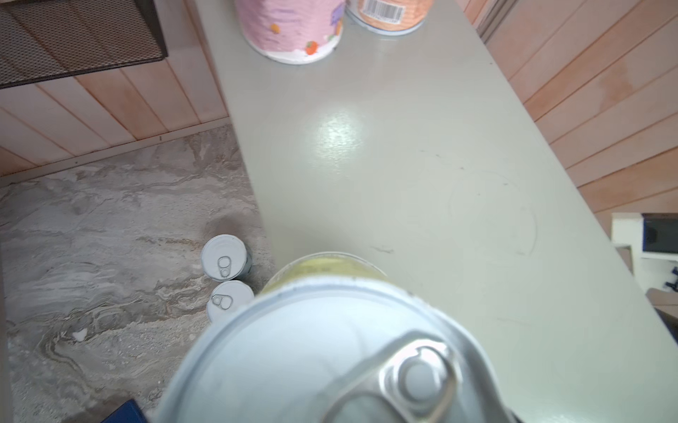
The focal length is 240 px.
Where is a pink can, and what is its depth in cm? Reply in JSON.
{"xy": [290, 30], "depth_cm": 14.7}
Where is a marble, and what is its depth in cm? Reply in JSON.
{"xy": [107, 228], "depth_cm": 45.2}
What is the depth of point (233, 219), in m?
0.484
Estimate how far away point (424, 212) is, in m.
0.148
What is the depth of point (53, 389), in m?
0.377
